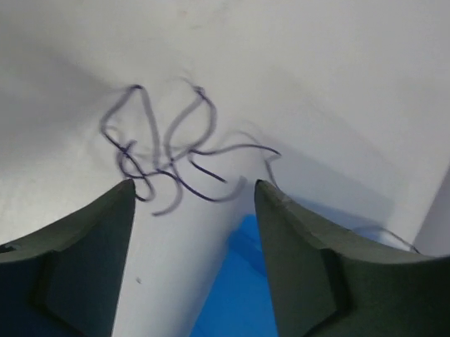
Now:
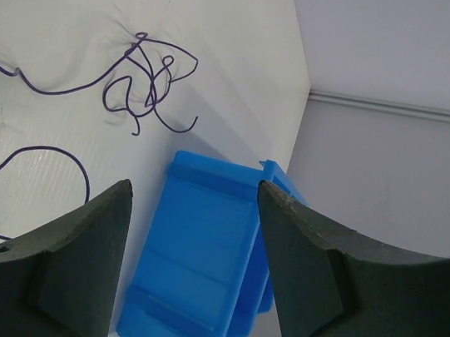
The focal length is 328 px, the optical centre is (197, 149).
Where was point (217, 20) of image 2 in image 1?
[313, 44]
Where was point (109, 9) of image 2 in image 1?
[121, 71]
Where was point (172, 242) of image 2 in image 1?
[222, 333]
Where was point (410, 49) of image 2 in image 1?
out of view
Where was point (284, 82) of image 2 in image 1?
[433, 98]
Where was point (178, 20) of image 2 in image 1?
[243, 59]
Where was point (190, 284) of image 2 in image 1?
out of view
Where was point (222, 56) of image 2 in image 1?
[322, 89]
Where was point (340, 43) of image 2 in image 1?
out of view
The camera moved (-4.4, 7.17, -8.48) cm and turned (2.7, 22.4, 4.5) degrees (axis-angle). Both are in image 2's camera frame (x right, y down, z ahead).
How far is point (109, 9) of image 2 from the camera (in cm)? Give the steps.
Match in image 1: (121, 71)
Lens distortion: small
Without the rotation = (121, 71) rotated by (-2.7, -22.4, -4.5) degrees = (-42, 87)
Disparity in x = -42 - 109 = -151 px
Pixels from centre = -42 - 197 = -239 px
Depth = (focal length · move right - pixels from centre · move ahead) / disparity = (328 · (-4.4) - (-239) · (-8.48)) / (-151) = (-1443.2 - 2026.72) / (-151) = -3469.92 / (-151) = 23.0 cm
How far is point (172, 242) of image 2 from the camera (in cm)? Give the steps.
Match in image 1: (222, 333)
Lens distortion: small
Without the rotation = (222, 333) rotated by (-2.7, -22.4, -4.5) degrees = (106, 364)
Disparity in y = 364 - 242 = 122 px
Pixels from centre = 364 - 149 = 215 px
Depth = (focal length · move down - pixels from centre · move ahead) / disparity = (328 · 7.17 - 215 · (-8.48)) / 122 = (2351.76 - (-1823.2)) / 122 = 4174.96 / 122 = 34.2 cm
